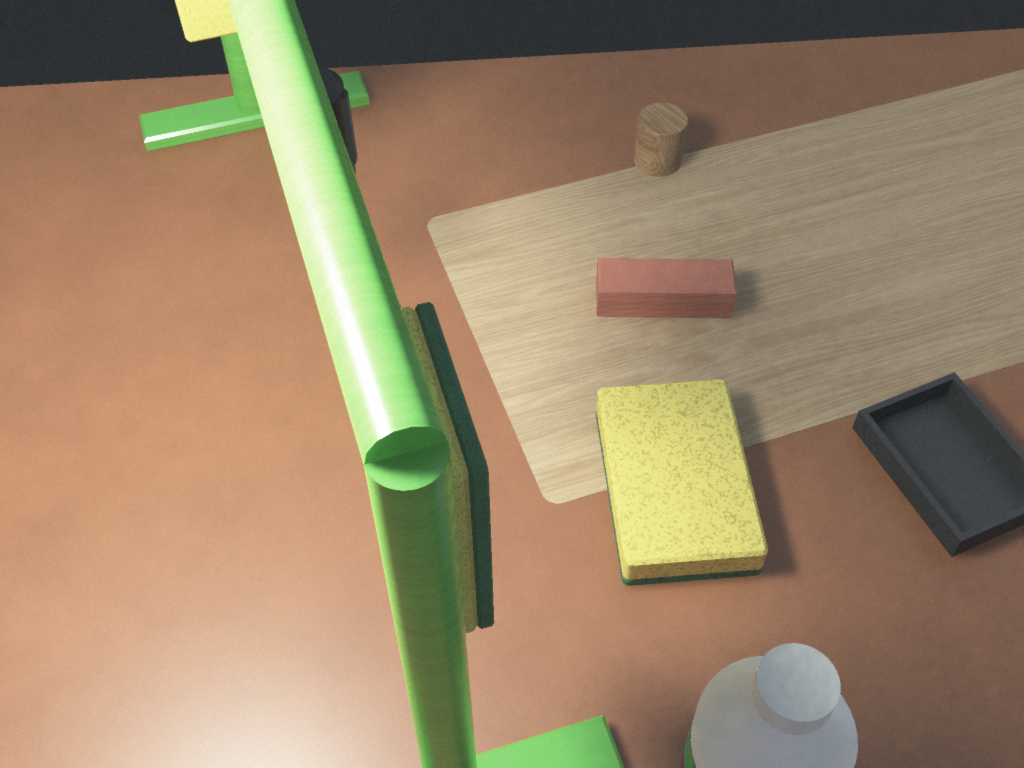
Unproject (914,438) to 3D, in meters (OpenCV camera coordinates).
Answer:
(0.230, 0.031, 0.680)

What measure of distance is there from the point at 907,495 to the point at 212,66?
1.698m

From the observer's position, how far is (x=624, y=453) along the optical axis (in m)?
0.648

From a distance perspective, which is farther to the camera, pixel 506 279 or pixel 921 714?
pixel 506 279

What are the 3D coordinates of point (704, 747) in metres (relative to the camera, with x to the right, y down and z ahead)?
(0.075, 0.141, 0.461)

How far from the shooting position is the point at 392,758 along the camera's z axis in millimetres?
572

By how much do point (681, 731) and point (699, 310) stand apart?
0.869ft

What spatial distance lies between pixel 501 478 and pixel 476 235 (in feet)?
0.624

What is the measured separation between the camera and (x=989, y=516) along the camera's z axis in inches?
25.52

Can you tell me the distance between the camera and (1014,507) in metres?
0.652

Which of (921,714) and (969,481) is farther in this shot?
(969,481)

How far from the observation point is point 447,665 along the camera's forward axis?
1.351 ft

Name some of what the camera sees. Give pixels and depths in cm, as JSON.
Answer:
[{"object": "tray", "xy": [948, 461], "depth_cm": 67.0}, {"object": "block", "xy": [665, 288], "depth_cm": 71.9}]

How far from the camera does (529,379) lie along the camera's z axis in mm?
710

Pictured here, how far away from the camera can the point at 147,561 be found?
2.094 feet

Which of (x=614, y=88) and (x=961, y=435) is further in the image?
(x=614, y=88)

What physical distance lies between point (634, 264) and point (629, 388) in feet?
0.313

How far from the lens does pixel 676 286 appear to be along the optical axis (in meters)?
0.720
